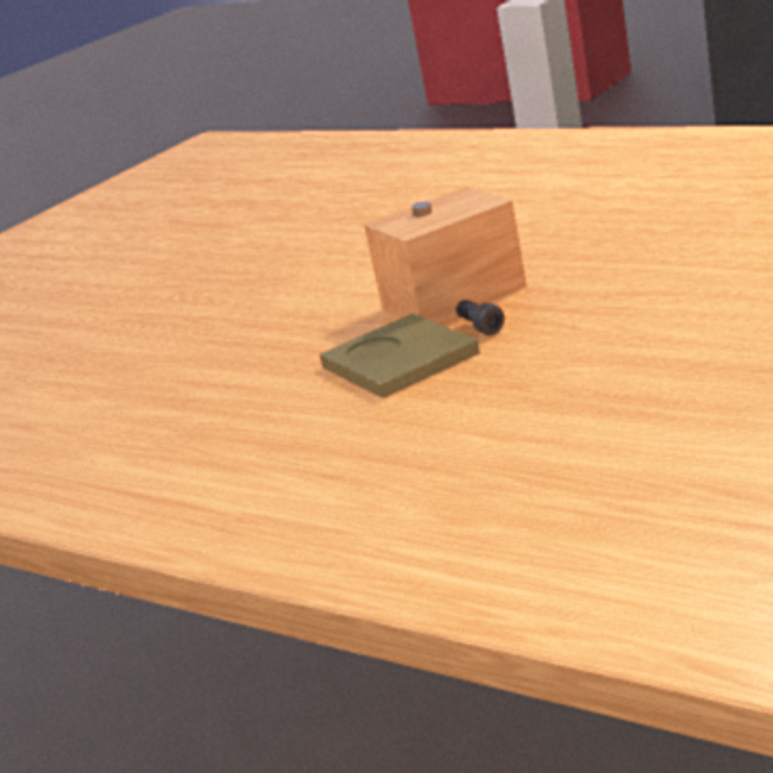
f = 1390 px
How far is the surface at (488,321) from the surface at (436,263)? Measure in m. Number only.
0.07
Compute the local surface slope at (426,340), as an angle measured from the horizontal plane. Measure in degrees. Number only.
0
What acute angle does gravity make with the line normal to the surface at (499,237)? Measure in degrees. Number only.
90
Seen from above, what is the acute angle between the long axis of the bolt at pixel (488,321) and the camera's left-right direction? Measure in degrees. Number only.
60
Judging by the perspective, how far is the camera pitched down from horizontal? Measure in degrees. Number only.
25
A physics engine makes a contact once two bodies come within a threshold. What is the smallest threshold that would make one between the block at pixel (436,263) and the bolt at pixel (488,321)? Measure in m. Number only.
0.02
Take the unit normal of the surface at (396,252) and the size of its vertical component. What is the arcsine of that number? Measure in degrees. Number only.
1
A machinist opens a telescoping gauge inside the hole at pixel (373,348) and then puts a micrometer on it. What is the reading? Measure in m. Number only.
0.04
